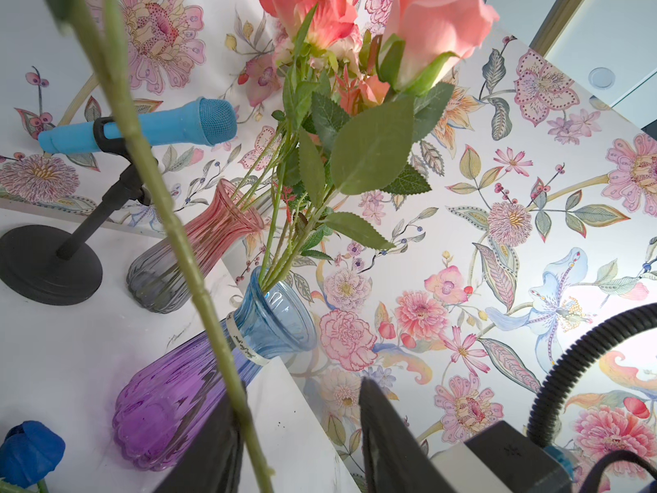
<question>How far away from the viewer does the blue microphone at (153,125) sit? (in cm) Answer in JSON.</question>
<answer>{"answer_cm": 29.1}</answer>
<question>Pixel (470,215) is how far from the camera? (in cm) Answer in JSON.</question>
<answer>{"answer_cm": 70.7}</answer>
<question>Tell me the distance between the camera and pixel (593,314). (in cm) Answer in JSON.</question>
<answer>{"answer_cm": 63.8}</answer>
<question>What's the depth to pixel (128,407)? (in cm) Answer in JSON.</question>
<answer>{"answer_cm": 27.3}</answer>
<question>Find the depth of pixel (173,390). (in cm) Answer in JSON.</question>
<answer>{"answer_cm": 27.3}</answer>
<question>Give the depth of pixel (343,444) relative to the camera. (in cm) Answer in JSON.</question>
<answer>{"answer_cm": 70.5}</answer>
<question>Find the distance between pixel (366,263) and the camera. (in cm) Answer in JSON.</question>
<answer>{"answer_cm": 74.6}</answer>
